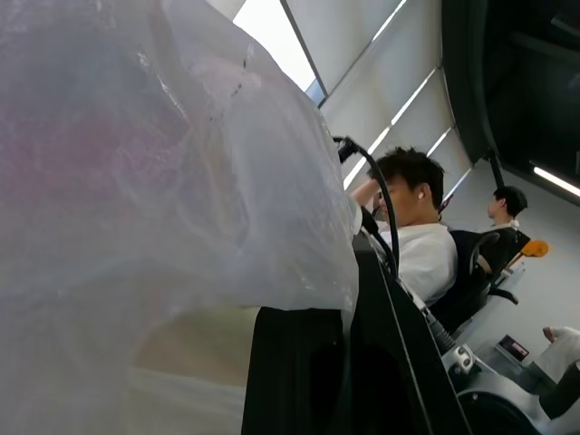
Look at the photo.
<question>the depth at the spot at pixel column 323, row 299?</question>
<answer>I'd estimate 6.5 centimetres.</answer>
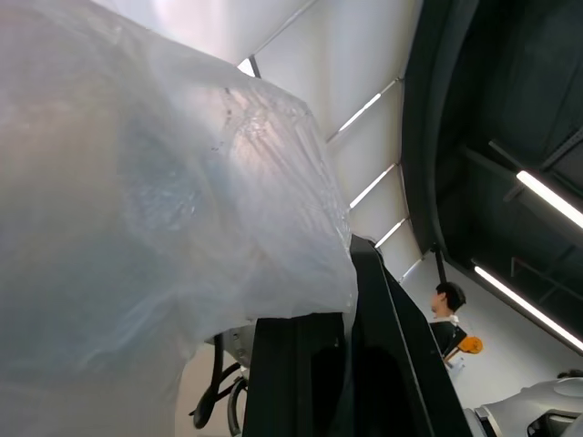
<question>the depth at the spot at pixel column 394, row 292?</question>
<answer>I'd estimate 6.8 centimetres.</answer>
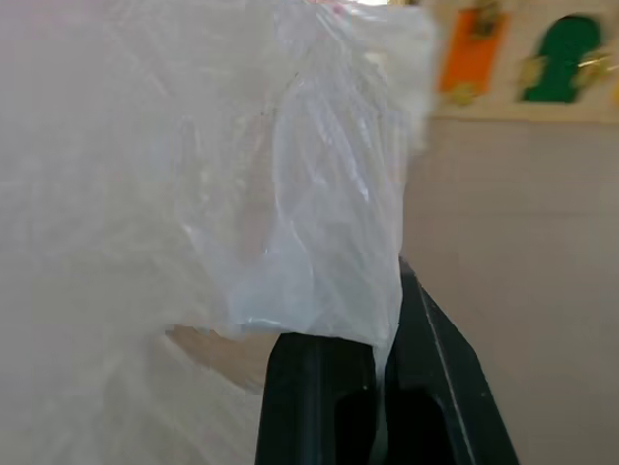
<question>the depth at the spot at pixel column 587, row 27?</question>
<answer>I'd estimate 42.3 centimetres.</answer>
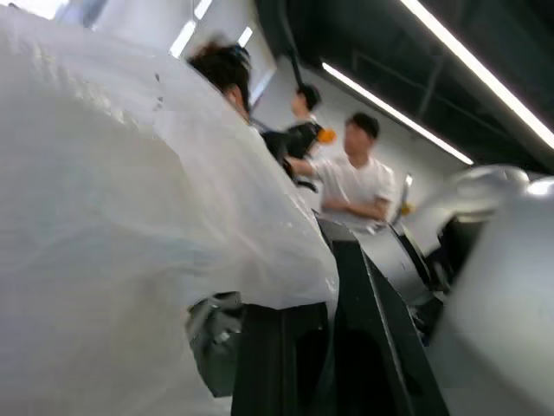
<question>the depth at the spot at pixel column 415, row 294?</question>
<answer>I'd estimate 28.1 centimetres.</answer>
